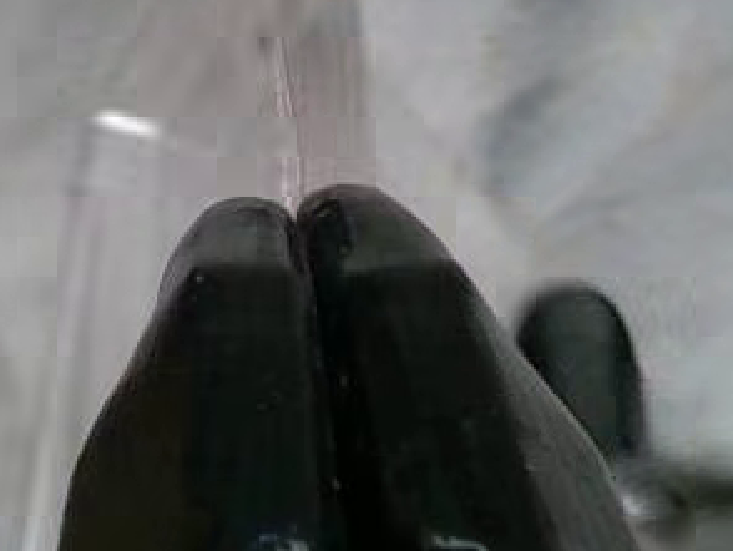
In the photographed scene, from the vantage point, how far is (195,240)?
3.20 inches

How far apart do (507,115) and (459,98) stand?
0.104 ft

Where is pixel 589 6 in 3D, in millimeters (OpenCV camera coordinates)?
(140, -172, 649)

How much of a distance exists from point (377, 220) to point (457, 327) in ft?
0.058

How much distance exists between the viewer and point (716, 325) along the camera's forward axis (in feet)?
2.082

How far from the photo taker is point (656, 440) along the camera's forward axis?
2.087 feet

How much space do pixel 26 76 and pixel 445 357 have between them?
69.8cm

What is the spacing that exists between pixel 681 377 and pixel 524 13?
0.794ft

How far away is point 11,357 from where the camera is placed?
692 mm

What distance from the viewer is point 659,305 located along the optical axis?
639 millimetres

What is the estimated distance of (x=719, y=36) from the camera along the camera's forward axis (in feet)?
2.102

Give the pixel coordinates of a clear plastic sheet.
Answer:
(203, 33)

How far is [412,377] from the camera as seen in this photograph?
67 mm

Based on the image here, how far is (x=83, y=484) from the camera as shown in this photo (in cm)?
6.5

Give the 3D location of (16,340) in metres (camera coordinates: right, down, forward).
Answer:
(-0.246, 0.046, 0.692)
